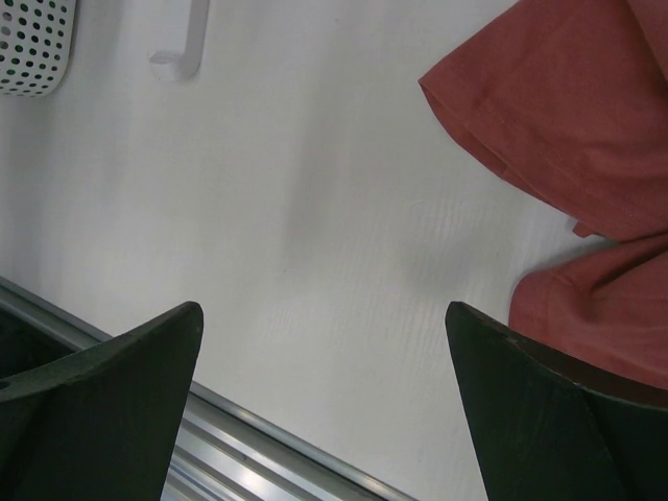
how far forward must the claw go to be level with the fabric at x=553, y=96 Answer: Close to 0.132 metres.
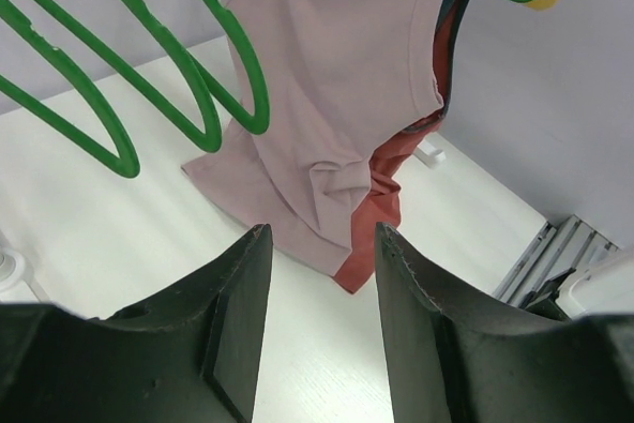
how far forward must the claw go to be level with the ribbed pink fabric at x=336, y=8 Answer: Close to 0.359 metres.
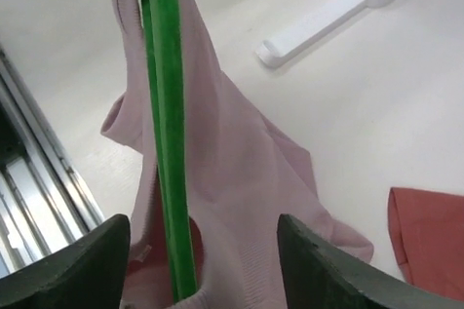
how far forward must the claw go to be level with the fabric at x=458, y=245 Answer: Close to 0.107 metres.
